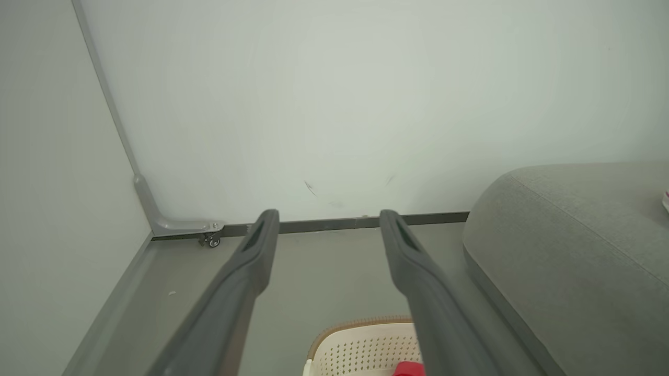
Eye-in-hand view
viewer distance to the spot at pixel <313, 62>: 66.1 cm
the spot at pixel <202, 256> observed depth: 80.1 cm
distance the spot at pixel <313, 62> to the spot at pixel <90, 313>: 76.7 cm
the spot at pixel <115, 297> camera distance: 61.2 cm
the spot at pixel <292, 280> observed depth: 73.6 cm
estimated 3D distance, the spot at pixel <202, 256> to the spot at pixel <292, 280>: 30.7 cm
